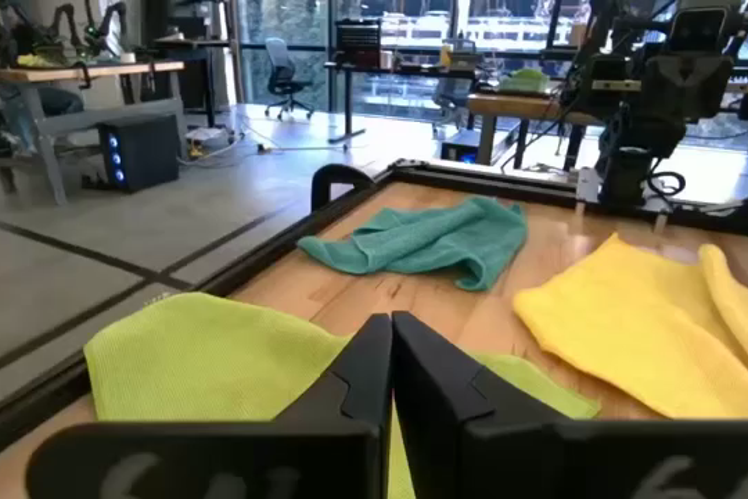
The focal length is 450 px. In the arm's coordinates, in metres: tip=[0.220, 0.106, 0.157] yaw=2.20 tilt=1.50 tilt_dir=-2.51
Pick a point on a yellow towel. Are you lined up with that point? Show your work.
Yellow towel: at (651, 319)
Where the gripper would land, going straight down: below the image
Offset right in the image ≈ 0.286 m
Offset up in the image ≈ 0.273 m
Image right, in the arm's axes = (cos(yaw), sin(yaw)) = (cos(2.20), sin(2.20)) = (-0.589, 0.808)
Image up, in the arm's axes = (-sin(yaw), cos(yaw)) = (-0.808, -0.589)
Move = offset right × image right + offset up × image up = 0.286 × (-0.589, 0.808) + 0.273 × (-0.808, -0.589) = (-0.389, 0.070) m
New position = tip + move = (0.220, 0.106) + (-0.389, 0.070) = (-0.169, 0.176) m
Distance to move = √((-0.389)² + 0.070²) = 0.395 m
Lined up (within 0.02 m)? 0.395 ≥ 0.02, so no
